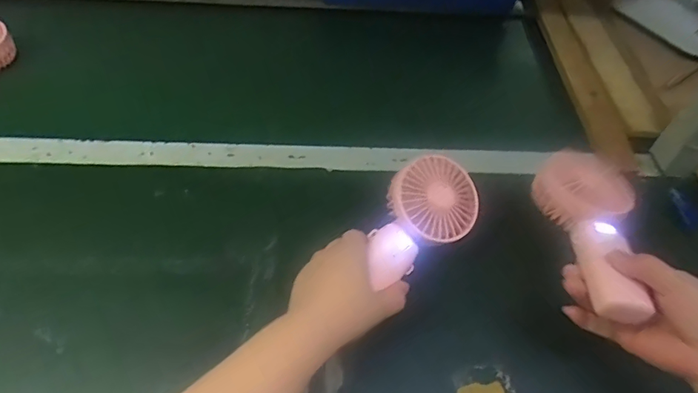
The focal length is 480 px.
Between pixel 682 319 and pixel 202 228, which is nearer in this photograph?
pixel 682 319

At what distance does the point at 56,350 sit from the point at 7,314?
6.6 centimetres

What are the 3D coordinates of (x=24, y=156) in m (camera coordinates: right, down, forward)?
(-0.387, -0.047, 0.576)

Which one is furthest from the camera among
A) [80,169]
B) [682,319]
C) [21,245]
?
[80,169]

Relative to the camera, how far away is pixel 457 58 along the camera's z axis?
872 millimetres

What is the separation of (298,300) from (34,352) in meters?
0.245

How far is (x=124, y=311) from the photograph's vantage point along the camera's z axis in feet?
1.519

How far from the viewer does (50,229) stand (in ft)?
1.694

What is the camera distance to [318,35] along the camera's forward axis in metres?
0.934

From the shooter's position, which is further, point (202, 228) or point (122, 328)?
point (202, 228)

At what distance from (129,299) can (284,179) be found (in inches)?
8.12

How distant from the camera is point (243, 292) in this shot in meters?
0.468

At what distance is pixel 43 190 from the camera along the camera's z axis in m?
0.546

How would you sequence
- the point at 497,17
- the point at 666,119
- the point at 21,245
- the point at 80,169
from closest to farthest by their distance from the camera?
the point at 21,245 < the point at 80,169 < the point at 666,119 < the point at 497,17

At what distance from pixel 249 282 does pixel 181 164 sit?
19.5 centimetres

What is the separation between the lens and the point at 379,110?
0.986m

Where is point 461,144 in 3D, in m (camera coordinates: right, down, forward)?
(0.213, -0.099, 0.917)

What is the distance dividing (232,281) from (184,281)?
0.050m

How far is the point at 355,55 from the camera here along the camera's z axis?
0.933 metres

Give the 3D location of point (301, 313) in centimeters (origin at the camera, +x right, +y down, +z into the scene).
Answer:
(-3.9, 9.6, 39.6)

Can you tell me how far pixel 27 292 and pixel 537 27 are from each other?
0.805 m

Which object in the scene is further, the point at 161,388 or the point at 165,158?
the point at 165,158

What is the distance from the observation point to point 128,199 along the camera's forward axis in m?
0.548
